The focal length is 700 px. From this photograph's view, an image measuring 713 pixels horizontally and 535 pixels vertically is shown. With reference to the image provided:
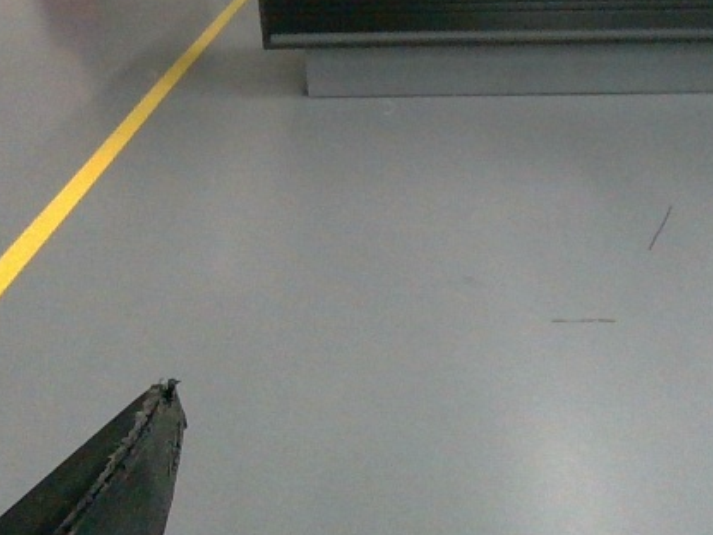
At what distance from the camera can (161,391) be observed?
0.10m

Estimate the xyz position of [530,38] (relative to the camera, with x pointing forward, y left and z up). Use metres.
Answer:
(1.650, -0.429, 0.567)

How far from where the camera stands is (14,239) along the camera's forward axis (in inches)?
49.64

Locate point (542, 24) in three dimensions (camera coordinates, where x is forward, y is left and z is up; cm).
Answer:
(162.8, -45.3, 59.4)

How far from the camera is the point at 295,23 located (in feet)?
5.46

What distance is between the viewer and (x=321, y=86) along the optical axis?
1799 mm

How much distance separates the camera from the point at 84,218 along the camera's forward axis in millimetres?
1313

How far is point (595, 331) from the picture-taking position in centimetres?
97.8

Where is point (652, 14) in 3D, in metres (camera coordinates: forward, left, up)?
(1.599, -0.717, 0.616)

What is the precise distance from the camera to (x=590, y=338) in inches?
37.99

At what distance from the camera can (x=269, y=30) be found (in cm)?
167.3

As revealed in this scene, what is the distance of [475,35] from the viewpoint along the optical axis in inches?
65.03
